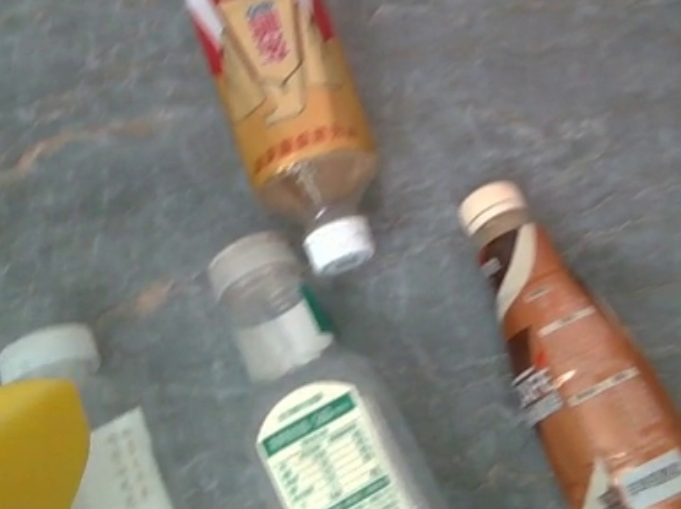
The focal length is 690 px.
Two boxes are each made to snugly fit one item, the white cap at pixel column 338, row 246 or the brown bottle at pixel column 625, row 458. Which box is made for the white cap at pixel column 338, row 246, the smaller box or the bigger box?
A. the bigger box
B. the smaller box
B
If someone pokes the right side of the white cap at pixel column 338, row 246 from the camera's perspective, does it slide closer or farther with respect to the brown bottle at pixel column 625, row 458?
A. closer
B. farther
B
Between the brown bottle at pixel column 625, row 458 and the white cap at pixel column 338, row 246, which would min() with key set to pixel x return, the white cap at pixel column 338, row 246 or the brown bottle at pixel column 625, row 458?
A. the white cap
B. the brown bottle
A
